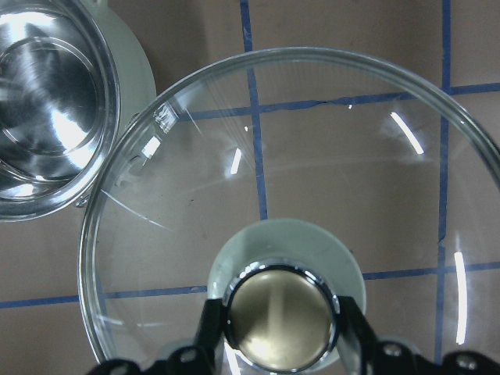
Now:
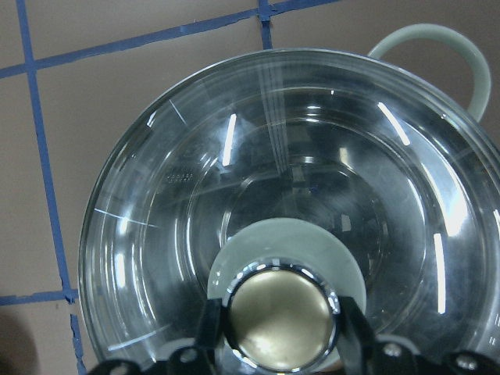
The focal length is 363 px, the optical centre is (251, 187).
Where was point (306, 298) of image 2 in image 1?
moved
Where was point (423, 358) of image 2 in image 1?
on the gripper
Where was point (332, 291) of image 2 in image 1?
moved
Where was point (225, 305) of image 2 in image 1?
moved
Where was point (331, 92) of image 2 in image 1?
out of view
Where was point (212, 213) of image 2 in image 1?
out of view
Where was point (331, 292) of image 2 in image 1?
moved
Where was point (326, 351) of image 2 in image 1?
moved
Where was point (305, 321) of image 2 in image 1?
moved
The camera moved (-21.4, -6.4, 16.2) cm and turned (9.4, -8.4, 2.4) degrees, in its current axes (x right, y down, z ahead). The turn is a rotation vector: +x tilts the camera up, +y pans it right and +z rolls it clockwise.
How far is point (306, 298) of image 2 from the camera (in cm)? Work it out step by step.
Match in image 1: it moved, so can't triangulate
Depth: about 14.5 cm
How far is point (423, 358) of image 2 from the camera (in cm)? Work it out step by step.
Match in image 1: it moves with the camera, so can't triangulate
Depth: about 11.3 cm
